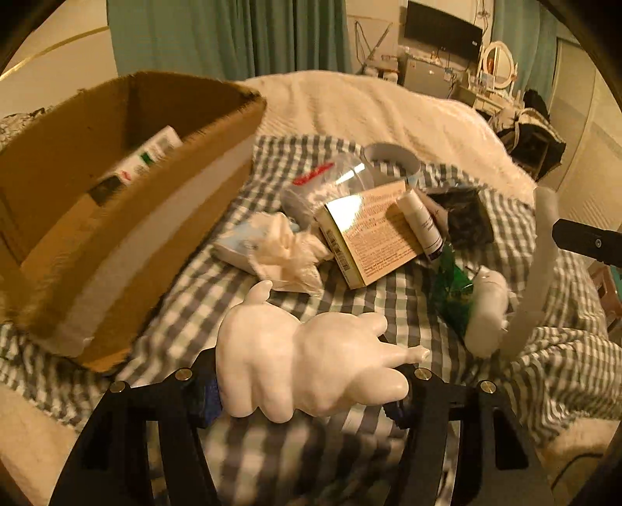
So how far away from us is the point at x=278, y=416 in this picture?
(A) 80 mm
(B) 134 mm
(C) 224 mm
(A) 80 mm
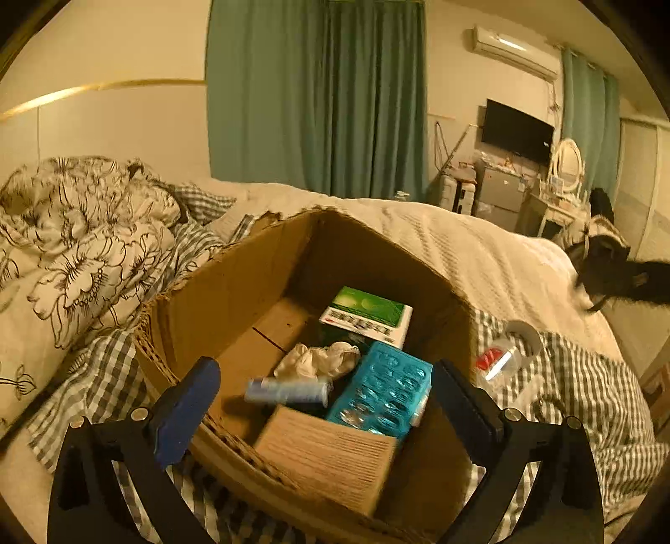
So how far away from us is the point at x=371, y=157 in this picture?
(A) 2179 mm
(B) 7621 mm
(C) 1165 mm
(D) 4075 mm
(A) 2179 mm
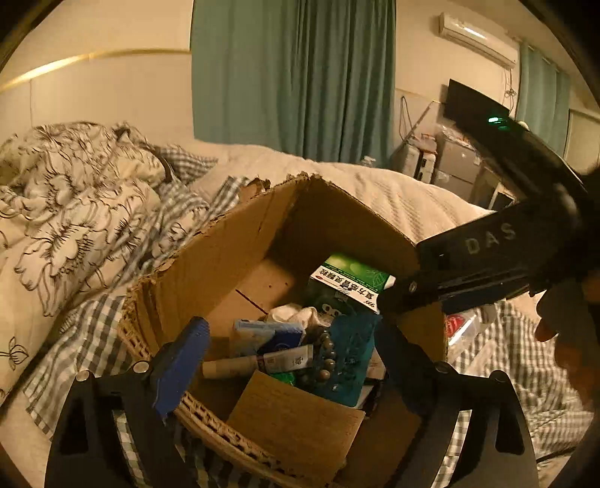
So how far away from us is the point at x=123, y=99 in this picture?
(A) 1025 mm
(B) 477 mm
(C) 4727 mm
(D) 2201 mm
(B) 477 mm
